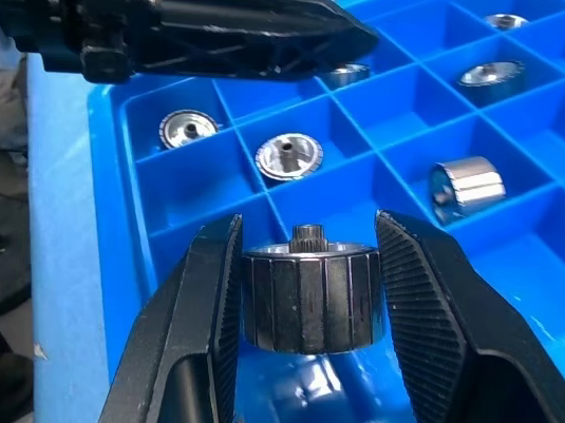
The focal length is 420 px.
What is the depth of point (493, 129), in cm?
18.2
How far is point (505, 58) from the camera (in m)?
0.219
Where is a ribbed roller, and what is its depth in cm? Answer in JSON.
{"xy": [308, 296], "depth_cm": 8.9}
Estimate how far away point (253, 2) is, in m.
0.124
